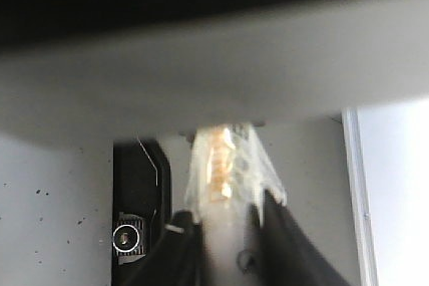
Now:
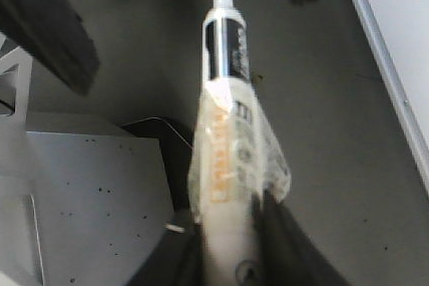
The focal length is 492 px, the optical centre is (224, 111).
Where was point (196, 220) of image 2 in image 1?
on the gripper
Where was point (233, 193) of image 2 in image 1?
moved
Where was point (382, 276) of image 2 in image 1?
out of view
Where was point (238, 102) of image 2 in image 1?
moved
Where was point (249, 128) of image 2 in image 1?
moved
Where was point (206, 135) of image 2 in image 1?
moved
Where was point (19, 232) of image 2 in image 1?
out of view
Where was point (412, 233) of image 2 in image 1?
hidden
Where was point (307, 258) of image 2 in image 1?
on the gripper
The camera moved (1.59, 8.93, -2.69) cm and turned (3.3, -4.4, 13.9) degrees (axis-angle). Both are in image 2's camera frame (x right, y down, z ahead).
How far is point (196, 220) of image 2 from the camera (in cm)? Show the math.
Match in image 1: it moves with the camera, so can't triangulate
Depth by eye ~ 10.7 cm
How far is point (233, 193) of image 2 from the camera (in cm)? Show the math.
Match in image 1: it moved, so can't triangulate
Depth by eye ~ 11.6 cm
